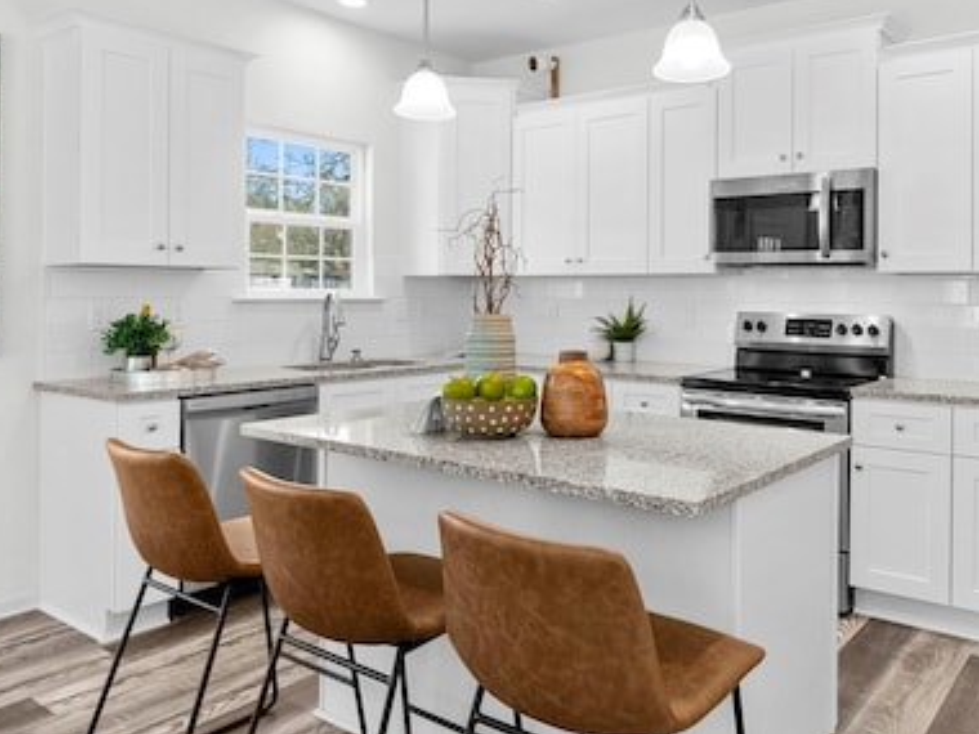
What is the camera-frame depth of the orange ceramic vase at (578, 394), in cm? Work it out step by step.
Edge pixels: (573, 350), (573, 438)
Physical size parallel to the image plane ≈ 22.4 cm
Apparent size = 438 - 350 = 88 px
Focal length ≈ 890 px
Depth = focal length * physical size / apparent size = 890 * 22.4 / 88 = 226.5 cm
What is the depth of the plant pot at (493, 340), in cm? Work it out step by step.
Edge pixels: (488, 313), (488, 373)
Physical size parallel to the image plane ≈ 15.6 cm
Apparent size = 373 - 313 = 60 px
Depth = focal length * physical size / apparent size = 890 * 15.6 / 60 = 231.4 cm
